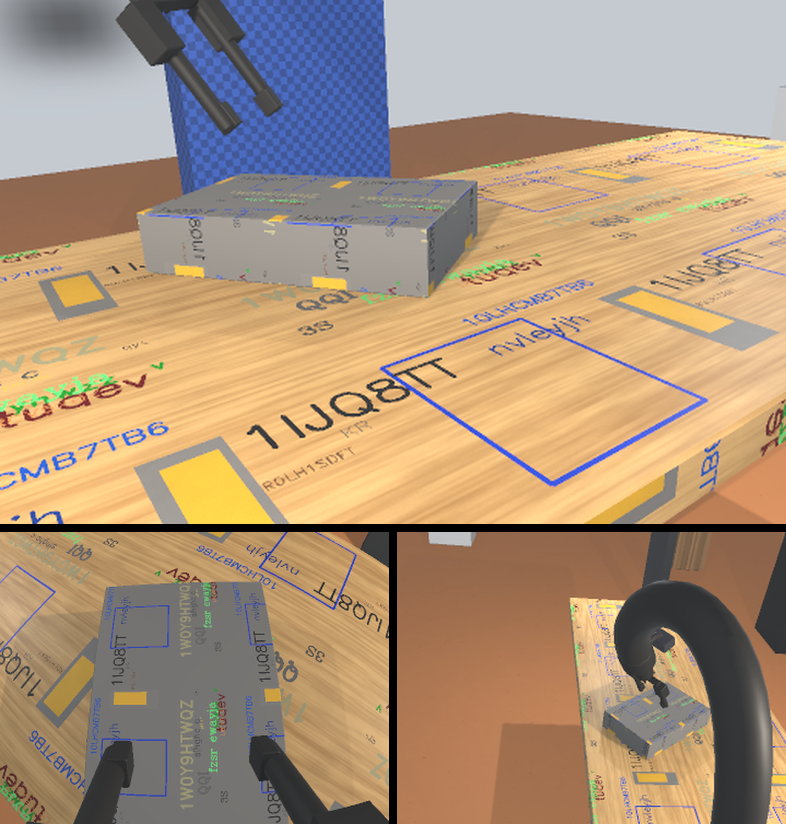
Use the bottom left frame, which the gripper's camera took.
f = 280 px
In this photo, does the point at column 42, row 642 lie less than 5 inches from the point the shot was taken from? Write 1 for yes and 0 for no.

0

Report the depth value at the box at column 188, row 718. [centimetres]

21.2 centimetres.

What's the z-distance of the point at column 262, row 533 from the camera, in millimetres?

352 millimetres.

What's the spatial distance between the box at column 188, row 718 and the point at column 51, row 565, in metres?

0.293 metres.

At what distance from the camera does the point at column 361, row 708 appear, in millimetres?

264 millimetres.

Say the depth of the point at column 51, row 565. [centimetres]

33.6 centimetres.

